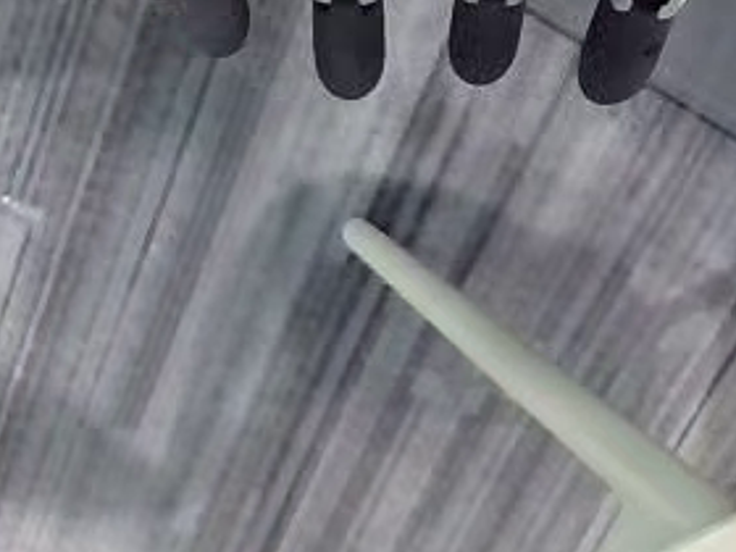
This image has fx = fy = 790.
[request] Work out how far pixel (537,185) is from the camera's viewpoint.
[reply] About 69.5 cm.
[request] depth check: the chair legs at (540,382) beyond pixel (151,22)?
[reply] No.
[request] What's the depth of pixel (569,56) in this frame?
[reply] About 67.4 cm.
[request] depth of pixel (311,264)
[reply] About 66.3 cm.
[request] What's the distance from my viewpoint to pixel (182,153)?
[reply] About 61.9 cm.
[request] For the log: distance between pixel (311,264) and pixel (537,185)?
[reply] About 20.4 cm.
